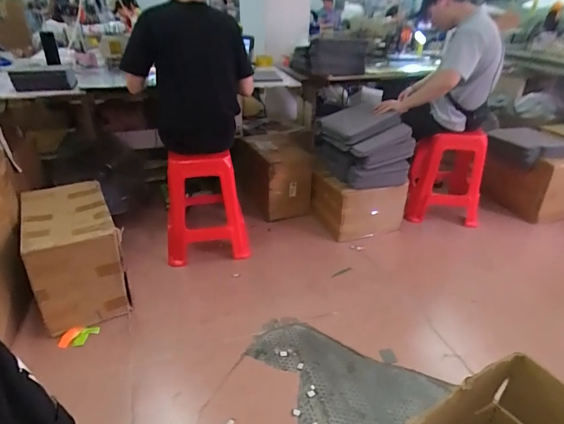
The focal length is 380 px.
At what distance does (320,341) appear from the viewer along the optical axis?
149.9 centimetres

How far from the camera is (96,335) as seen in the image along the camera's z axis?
153.6cm

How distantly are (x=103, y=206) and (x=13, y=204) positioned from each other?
0.304 m

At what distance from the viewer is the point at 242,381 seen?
1.339 meters

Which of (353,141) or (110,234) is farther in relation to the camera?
(353,141)

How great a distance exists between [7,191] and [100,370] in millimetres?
734

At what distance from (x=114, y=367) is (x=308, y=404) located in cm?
70.1

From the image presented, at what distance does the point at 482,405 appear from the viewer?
94.4 centimetres

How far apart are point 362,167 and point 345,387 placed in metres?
1.107

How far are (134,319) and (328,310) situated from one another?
81.7 cm

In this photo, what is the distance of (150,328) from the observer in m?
1.548

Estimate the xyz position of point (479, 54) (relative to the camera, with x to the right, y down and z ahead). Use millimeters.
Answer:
(1006, -804, 1924)

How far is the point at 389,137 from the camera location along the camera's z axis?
2073 mm

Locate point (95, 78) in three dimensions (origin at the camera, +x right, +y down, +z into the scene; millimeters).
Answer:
(-1040, -744, 2109)

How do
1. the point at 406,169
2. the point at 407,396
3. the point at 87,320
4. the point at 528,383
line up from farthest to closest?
the point at 406,169 > the point at 87,320 > the point at 407,396 > the point at 528,383

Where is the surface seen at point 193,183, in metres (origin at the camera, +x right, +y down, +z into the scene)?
(-0.570, -0.185, 2.420)

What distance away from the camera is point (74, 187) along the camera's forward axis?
1711mm

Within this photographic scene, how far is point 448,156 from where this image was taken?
2.583m

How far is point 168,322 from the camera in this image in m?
1.580

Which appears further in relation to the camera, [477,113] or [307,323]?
[477,113]

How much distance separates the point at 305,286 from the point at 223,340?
0.450 metres

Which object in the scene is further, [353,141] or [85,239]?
[353,141]

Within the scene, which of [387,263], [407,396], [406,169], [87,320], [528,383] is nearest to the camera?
[528,383]
